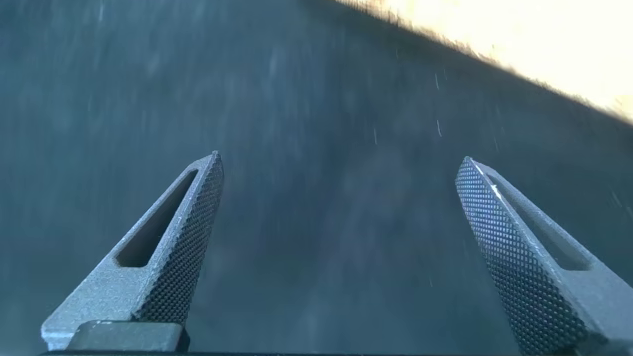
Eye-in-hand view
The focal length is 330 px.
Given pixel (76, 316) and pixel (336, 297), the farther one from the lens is pixel (336, 297).
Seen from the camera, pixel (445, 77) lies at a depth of 11.1 inches.
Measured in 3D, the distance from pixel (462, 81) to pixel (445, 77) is 0.6 inches.
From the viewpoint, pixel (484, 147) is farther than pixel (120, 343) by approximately 8.2 inches.
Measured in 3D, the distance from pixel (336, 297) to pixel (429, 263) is 3.2 inches.
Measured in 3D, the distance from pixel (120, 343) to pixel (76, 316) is 0.6 inches.
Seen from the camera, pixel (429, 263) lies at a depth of 10.4 inches.
